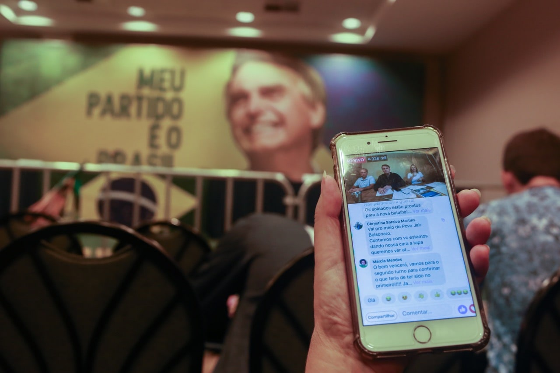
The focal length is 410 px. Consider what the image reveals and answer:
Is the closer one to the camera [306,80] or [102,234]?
[102,234]

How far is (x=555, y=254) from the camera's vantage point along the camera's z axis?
1479mm

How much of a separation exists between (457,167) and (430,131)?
4.45 meters

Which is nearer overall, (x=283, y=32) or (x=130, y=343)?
(x=130, y=343)

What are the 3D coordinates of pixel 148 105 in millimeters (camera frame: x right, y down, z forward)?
(-1486, -918, 4629)

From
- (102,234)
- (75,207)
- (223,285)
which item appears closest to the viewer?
(102,234)

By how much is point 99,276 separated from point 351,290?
498 millimetres

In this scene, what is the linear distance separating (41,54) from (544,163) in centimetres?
503

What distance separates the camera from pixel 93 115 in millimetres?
4629

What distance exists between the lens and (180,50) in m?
4.68

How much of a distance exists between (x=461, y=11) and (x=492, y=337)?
3.26m

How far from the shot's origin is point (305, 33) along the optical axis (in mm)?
4418

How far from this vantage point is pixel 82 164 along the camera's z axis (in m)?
2.32

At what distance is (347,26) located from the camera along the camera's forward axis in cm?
431

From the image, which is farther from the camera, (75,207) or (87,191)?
(87,191)

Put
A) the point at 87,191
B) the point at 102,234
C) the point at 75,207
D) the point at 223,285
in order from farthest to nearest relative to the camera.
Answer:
the point at 87,191, the point at 75,207, the point at 223,285, the point at 102,234

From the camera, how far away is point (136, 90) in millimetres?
4648

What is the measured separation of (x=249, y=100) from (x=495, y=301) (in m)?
3.48

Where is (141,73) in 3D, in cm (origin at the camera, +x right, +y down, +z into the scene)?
(-158, -129, 466)

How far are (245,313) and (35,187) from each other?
252 centimetres

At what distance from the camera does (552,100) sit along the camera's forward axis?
3023mm

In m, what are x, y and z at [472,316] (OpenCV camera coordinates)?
(0.25, 0.17, 0.53)

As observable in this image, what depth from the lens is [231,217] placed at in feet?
11.1
